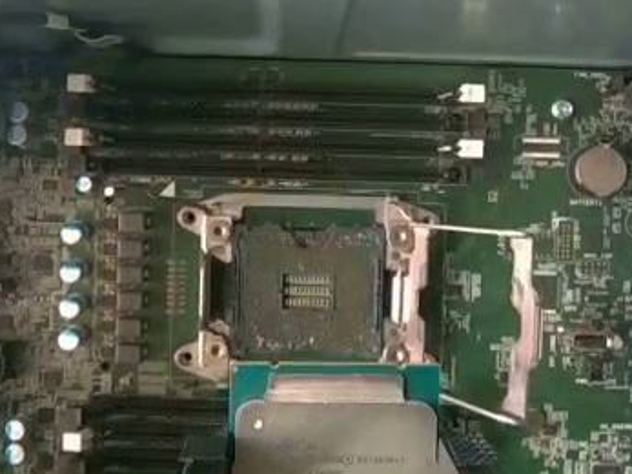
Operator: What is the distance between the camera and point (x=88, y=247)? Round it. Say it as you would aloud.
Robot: Eleven inches
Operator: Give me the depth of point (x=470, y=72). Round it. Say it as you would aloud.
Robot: Eleven inches
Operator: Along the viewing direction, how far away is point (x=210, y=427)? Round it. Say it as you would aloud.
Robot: Eleven inches
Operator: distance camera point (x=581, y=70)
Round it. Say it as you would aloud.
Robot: Eleven inches
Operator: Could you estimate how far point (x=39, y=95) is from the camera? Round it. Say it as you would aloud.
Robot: Eleven inches
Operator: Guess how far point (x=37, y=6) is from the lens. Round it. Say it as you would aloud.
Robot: Nine inches
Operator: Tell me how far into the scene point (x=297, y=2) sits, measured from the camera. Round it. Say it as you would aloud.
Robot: Eight inches
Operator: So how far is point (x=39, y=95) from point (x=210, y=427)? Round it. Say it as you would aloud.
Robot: Six inches
